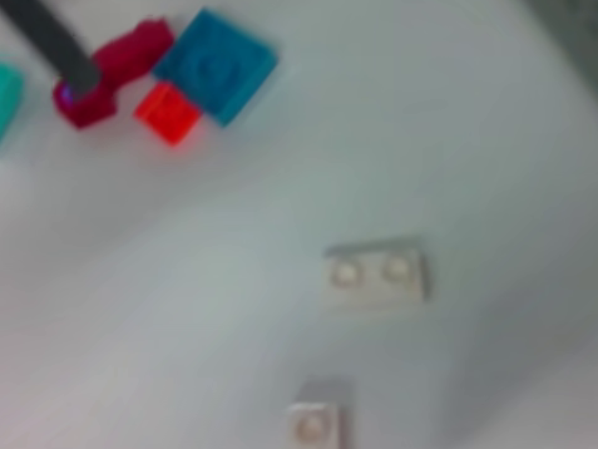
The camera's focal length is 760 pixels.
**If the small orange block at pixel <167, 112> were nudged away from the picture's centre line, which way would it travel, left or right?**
left

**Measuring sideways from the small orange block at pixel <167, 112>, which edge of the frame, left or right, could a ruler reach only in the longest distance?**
right

